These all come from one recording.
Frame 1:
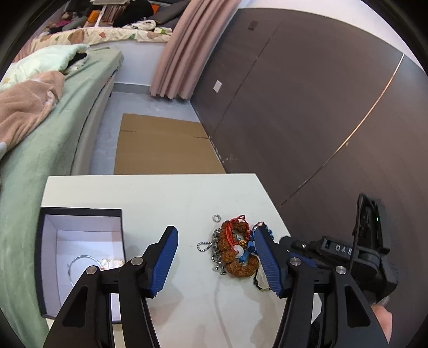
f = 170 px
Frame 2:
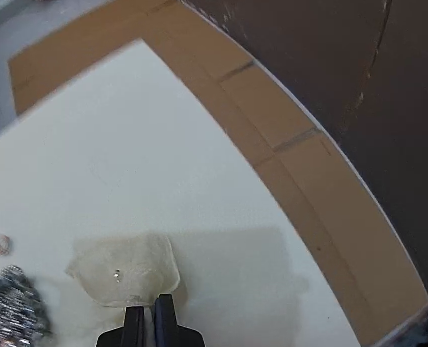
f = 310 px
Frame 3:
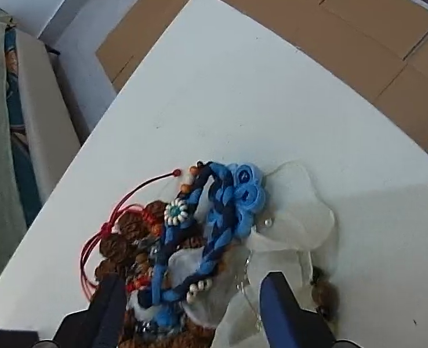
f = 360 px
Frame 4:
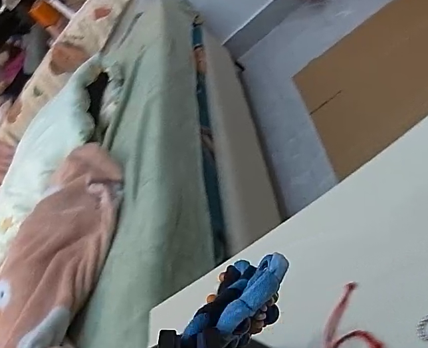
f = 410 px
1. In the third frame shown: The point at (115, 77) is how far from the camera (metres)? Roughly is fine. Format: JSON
{"answer_m": 1.13}
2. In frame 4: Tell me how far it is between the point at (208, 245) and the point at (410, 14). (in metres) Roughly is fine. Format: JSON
{"answer_m": 0.97}
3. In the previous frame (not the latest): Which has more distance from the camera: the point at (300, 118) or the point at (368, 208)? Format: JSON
{"answer": "point at (300, 118)"}
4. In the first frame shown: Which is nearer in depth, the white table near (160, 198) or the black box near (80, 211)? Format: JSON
{"answer": "black box"}
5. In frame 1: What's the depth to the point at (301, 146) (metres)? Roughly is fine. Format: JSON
{"answer_m": 0.64}
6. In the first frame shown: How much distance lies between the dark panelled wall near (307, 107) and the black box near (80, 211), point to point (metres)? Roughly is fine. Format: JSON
{"answer_m": 0.81}
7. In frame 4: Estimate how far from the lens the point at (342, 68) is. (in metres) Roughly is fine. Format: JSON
{"answer_m": 1.18}
